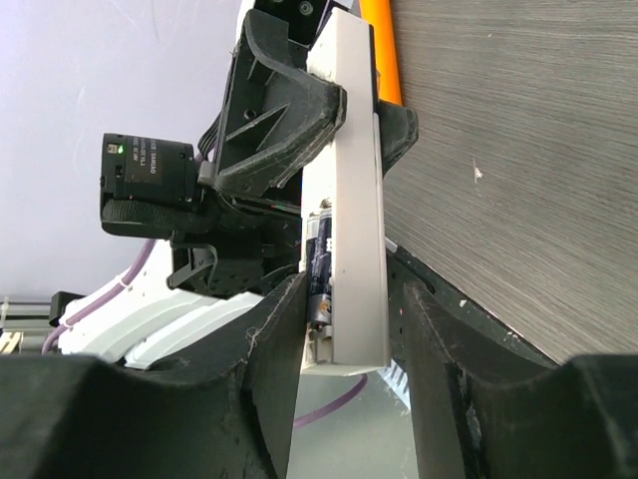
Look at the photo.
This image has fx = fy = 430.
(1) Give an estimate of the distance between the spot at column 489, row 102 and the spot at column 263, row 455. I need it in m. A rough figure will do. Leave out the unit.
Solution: 0.36
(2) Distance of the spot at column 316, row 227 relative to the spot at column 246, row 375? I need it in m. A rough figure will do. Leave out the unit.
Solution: 0.09
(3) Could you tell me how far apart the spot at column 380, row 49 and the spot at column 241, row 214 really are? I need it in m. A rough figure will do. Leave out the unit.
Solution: 0.28
